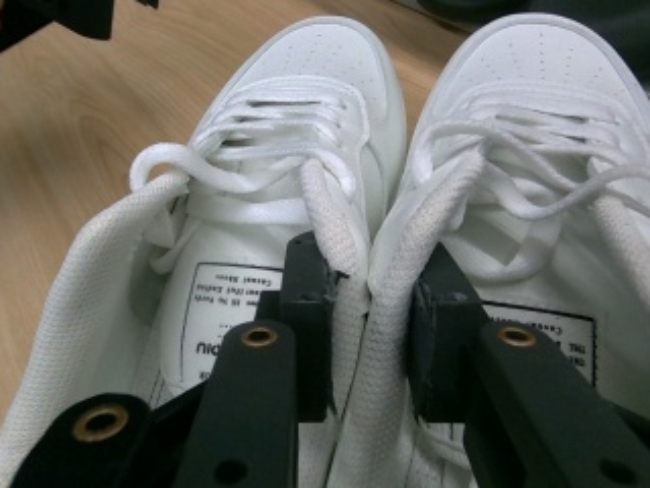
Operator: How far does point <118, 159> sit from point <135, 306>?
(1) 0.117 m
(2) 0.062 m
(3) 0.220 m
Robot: 3
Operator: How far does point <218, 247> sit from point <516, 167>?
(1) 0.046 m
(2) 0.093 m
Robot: 2
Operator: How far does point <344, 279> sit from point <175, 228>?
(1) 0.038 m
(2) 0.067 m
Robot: 2
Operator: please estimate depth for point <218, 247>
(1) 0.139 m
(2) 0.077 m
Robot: 1
